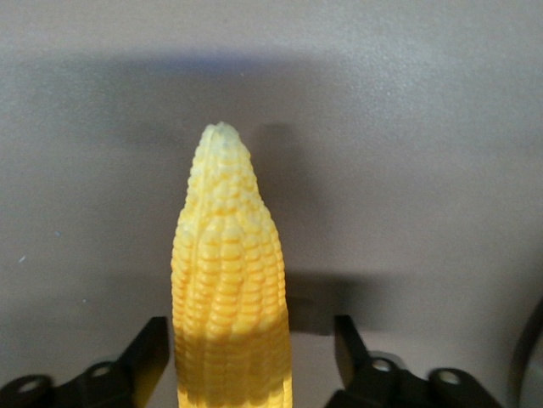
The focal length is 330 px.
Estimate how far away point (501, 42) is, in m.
0.12
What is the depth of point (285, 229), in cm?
14.4
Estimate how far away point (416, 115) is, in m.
0.13
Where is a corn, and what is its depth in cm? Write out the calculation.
Position in the image: (231, 314)
Edge pixels: (172, 270), (283, 263)
Span in the image = sqrt((283 - 172)^2 + (270 - 263)^2) = 111 px
Real span: about 4.0 cm
Distance from the camera = focal length * real span / span in the image = 330 * 4.0 / 111 = 11.9 cm
